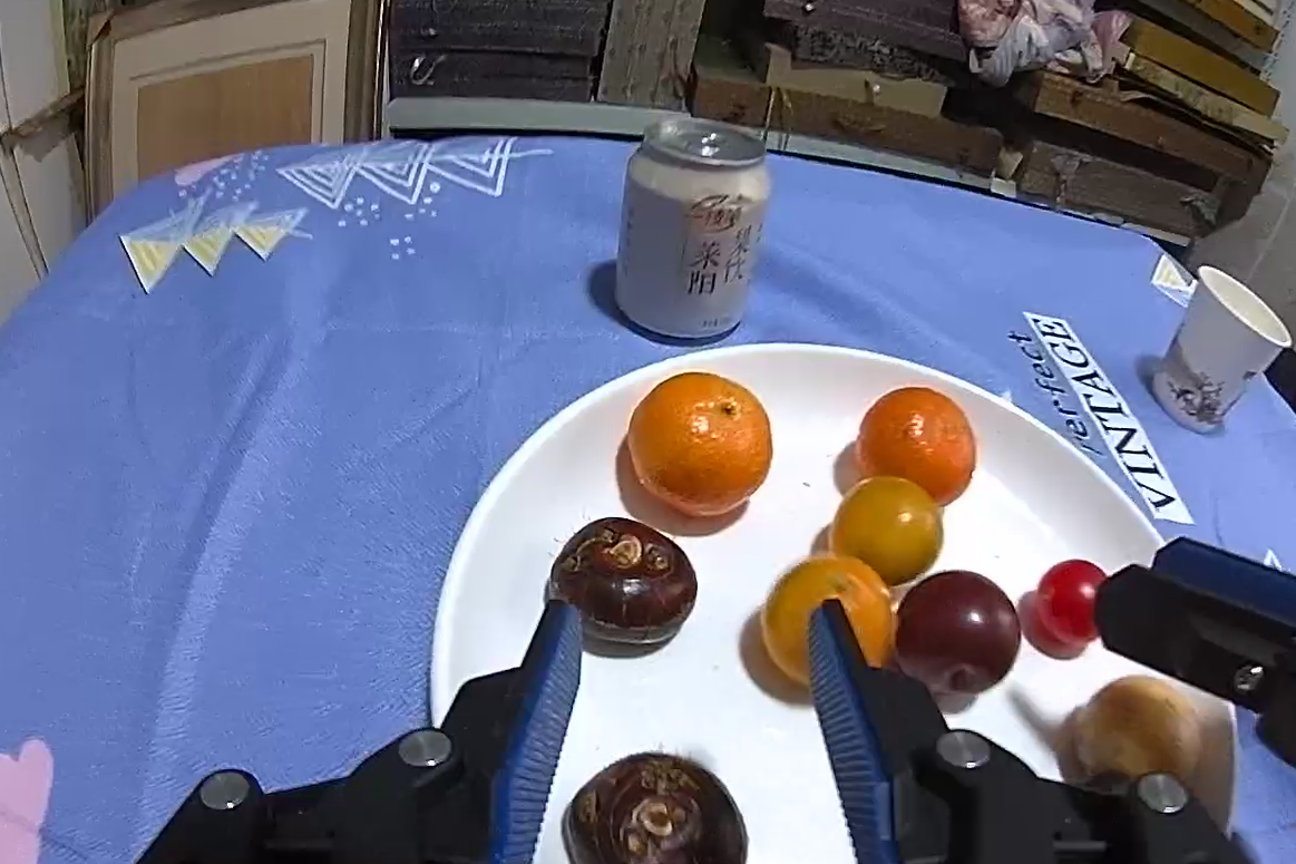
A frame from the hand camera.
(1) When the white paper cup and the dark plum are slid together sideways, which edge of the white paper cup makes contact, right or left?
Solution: left
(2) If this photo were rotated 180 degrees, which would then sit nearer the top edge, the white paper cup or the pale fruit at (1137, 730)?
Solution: the pale fruit
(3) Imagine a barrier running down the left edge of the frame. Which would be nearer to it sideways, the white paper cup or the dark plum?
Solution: the dark plum
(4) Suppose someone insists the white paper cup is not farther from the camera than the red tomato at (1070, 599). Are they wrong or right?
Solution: wrong
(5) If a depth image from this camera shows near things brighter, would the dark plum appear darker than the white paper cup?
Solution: no
